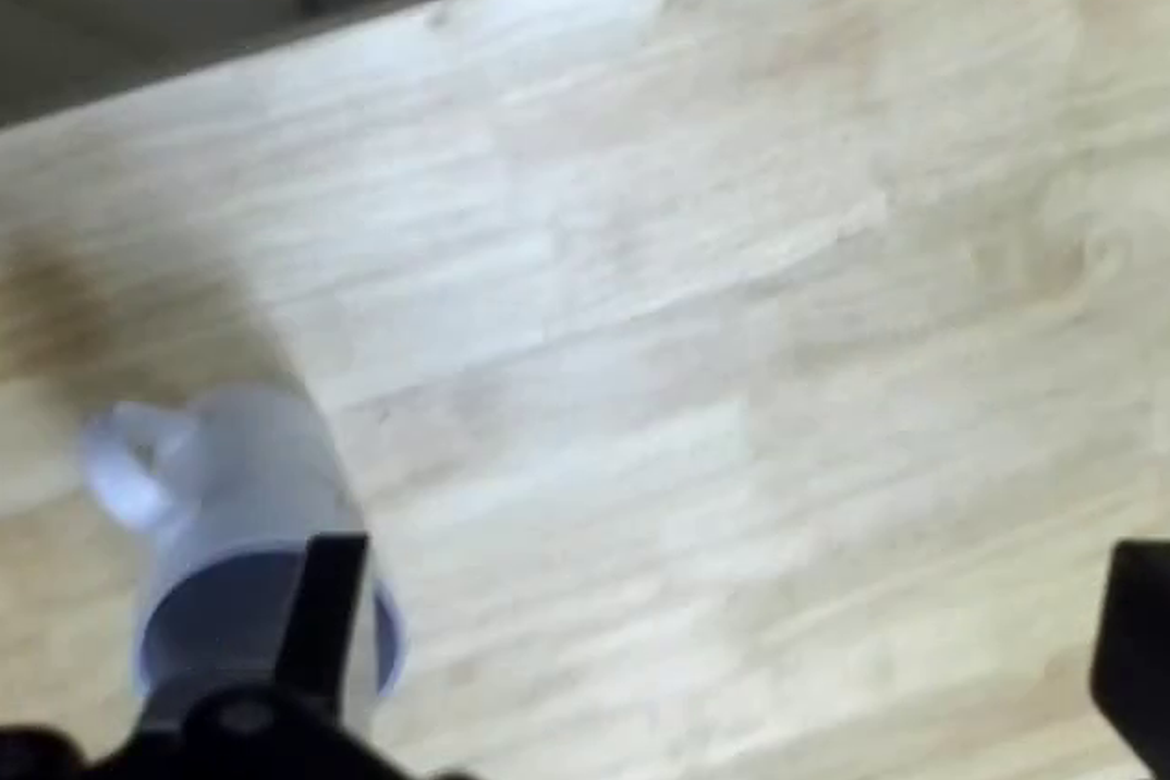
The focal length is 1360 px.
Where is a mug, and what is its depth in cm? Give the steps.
Pixel: (215, 477)
Opposite edges: (149, 551), (351, 500)
Apparent size = sqrt((351 - 149)^2 + (551 - 500)^2) = 208 px
True size ≈ 6.6 cm
Depth = focal length * true size / apparent size = 1360 * 6.6 / 208 = 43.2 cm
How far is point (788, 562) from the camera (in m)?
0.61
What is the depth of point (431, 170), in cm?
48.8
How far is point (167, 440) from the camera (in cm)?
43.7
